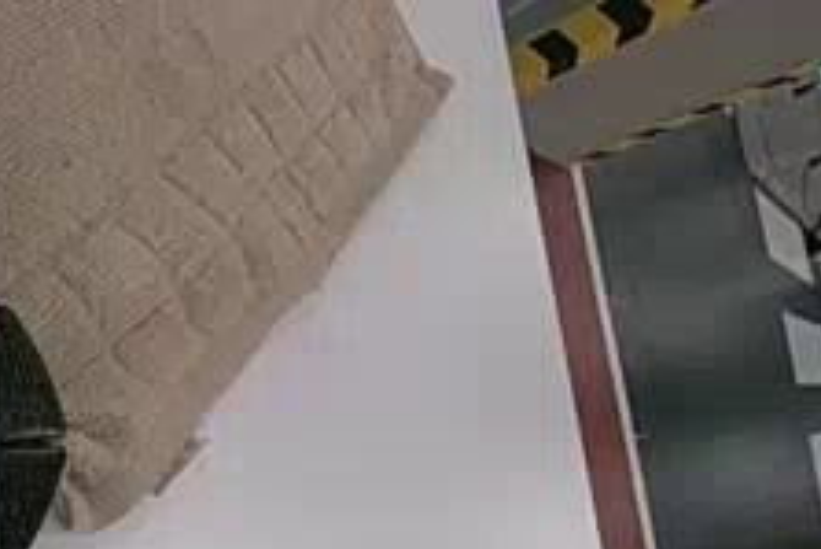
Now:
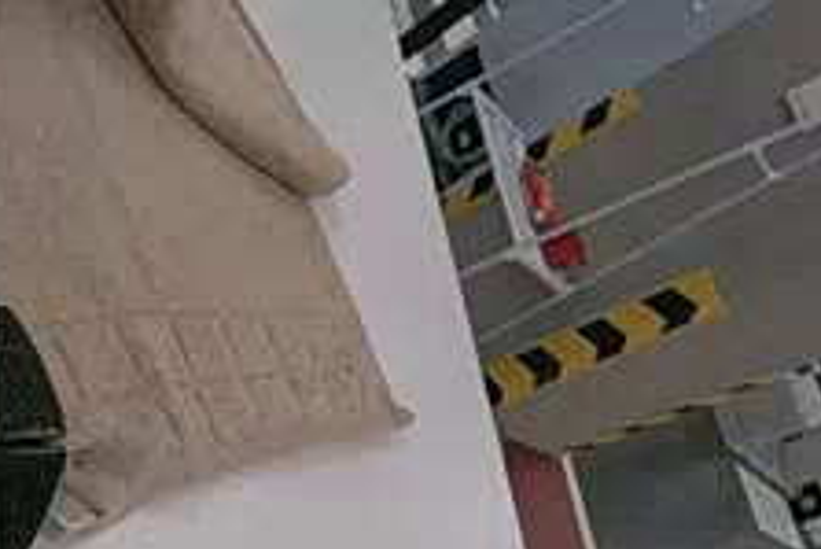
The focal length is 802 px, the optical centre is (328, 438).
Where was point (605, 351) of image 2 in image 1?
[628, 33]
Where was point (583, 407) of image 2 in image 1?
[599, 107]
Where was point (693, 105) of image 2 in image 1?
out of view
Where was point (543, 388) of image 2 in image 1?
[557, 80]
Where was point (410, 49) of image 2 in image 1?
out of view
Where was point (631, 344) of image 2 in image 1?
[658, 21]
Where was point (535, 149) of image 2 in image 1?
out of view
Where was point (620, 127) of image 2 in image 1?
out of view
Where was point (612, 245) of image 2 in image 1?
out of view
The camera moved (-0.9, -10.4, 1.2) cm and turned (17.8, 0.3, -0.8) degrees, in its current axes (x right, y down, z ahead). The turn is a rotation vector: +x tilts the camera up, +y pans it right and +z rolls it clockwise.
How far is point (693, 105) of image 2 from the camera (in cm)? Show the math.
Same point in image 1: out of view, so can't triangulate
Estimated depth ≈ 211.9 cm
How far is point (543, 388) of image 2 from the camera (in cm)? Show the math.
Same point in image 1: (557, 80)
Lens distortion: small
With the camera's turn undone = (557, 80) rotated by (-17.8, -0.3, 0.8) degrees = (537, 353)
Disparity in y = 353 − 388 = -35 px
Pixels from centre = 353 − 438 = -85 px
Depth = (focal length × move down − pixels from centre × move ahead) / disparity = (802 × (-10.4) − (-85) × 1.2) / (-35) = (-8340.8 − (-102)) / (-35) = -8238.8 / (-35) = 235.4 cm
